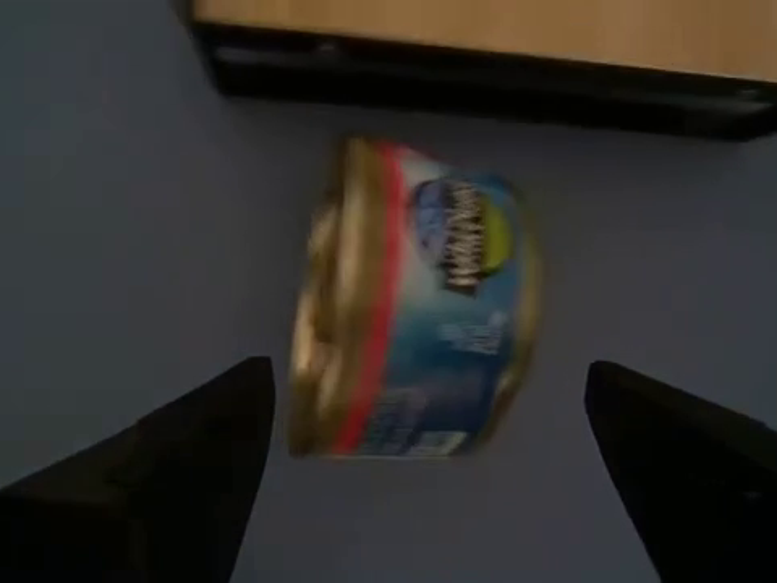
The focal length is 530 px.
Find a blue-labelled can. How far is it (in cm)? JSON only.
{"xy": [411, 318], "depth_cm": 11.0}
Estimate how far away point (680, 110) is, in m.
0.185
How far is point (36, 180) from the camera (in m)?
0.171
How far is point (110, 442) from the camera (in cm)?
6.9
